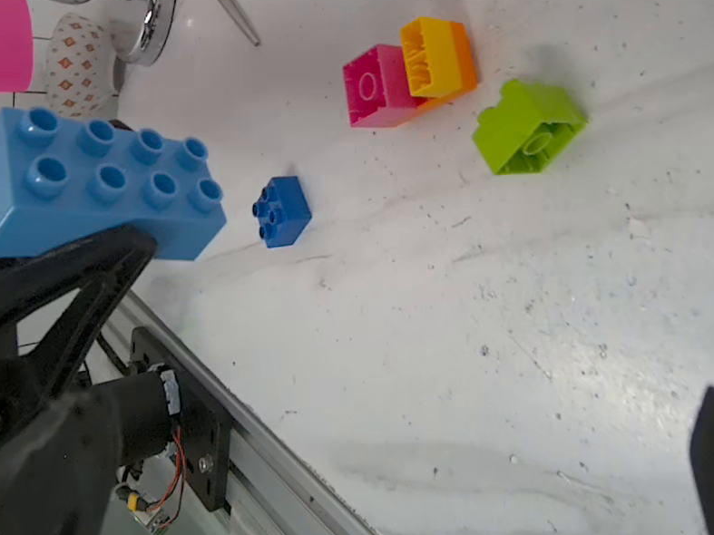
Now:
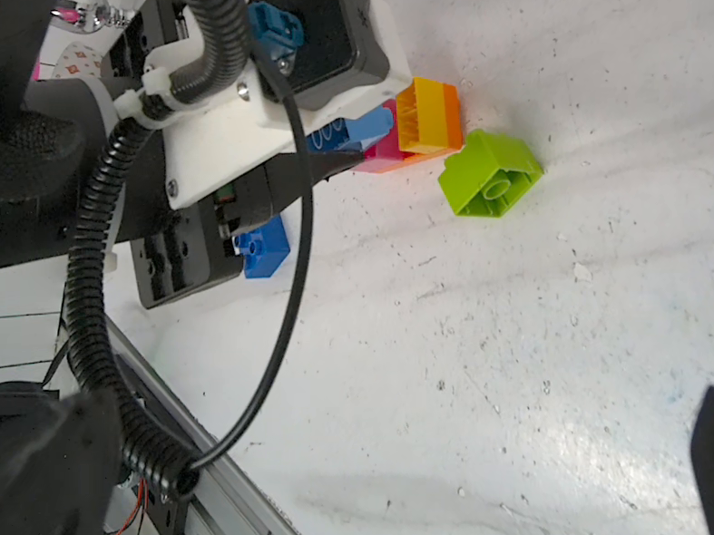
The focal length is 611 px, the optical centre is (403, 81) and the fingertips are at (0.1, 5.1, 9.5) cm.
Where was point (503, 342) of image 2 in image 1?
[552, 304]
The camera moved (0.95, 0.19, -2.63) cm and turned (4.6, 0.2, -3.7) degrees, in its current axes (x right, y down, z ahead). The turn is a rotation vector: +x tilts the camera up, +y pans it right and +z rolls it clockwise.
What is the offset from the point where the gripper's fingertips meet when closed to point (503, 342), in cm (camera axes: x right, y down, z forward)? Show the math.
In image 1: (552, 304)
Lens distortion: small
With the camera's turn undone = (552, 304) rotated by (-4.6, -0.2, 3.7) degrees = (538, 371)
Disparity in x = 538 - 503 = 35 px
Pixels from centre = 538 - 403 = 135 px
Depth = (focal length * move right - pixels from centre * move ahead) / disparity = (611 * 0.95 - 135 * (-2.63)) / 35 = (580.45 - (-355.05)) / 35 = 935.5 / 35 = 26.7 cm
Right of the camera ≈ 4.4 cm
Down from the camera ≈ 10.7 cm
From the fingertips = (right, down, depth) - fingertips = (4.4, 10.7, 26.7) - (0.1, 5.1, 9.5) = (4.3, 5.6, 17.2) cm
Between the fingers? no
